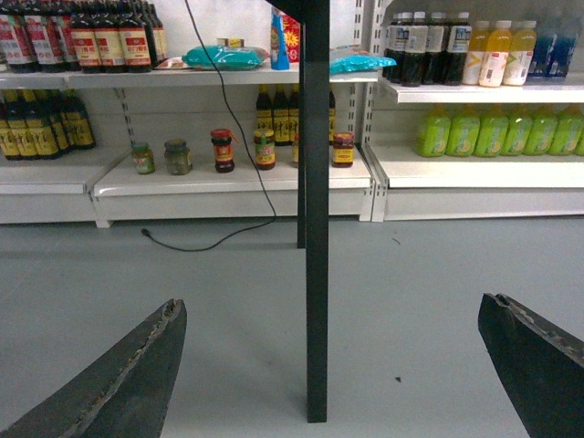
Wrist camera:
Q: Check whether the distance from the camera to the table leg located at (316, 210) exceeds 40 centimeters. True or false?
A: true
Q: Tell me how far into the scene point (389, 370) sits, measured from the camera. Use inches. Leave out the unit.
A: 29.3
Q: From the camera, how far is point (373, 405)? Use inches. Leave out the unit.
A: 26.8
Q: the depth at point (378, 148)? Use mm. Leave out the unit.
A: 1428
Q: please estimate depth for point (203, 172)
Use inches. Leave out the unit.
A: 48.4
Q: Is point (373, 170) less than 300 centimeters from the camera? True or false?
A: true
